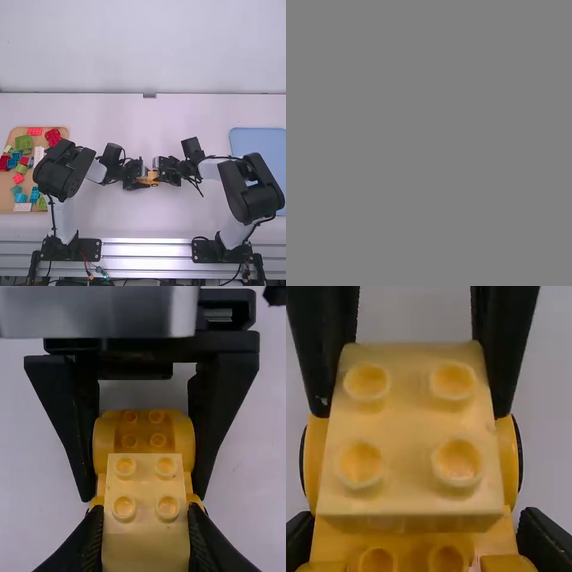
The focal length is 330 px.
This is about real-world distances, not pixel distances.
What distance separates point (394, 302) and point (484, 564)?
0.131 m

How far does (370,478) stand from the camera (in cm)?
6.2

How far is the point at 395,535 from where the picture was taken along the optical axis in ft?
0.241

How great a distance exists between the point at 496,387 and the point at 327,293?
0.042 meters

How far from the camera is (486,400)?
7.3 cm

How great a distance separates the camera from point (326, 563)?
0.070m

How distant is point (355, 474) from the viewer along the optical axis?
6.3 cm

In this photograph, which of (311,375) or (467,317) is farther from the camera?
(467,317)

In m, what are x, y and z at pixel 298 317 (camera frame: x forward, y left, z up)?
(0.060, 0.025, 0.021)

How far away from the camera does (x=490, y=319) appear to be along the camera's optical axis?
0.066 metres

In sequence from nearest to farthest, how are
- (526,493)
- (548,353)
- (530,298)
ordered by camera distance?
(530,298), (526,493), (548,353)

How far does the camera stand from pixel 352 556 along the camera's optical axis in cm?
7.2

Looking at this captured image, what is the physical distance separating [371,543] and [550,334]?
124mm

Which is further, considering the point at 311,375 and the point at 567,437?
the point at 567,437

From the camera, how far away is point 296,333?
0.205 feet

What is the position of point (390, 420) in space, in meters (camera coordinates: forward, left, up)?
(0.067, 0.008, 0.002)

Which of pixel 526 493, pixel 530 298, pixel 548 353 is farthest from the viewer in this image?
pixel 548 353

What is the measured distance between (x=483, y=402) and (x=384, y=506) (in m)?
0.031

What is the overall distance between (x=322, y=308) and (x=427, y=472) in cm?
3.7

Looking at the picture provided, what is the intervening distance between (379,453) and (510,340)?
3.5 cm

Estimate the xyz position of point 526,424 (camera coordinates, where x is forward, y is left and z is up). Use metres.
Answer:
(0.125, -0.037, 0.002)

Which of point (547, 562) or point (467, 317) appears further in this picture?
point (467, 317)

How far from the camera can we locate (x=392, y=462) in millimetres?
63
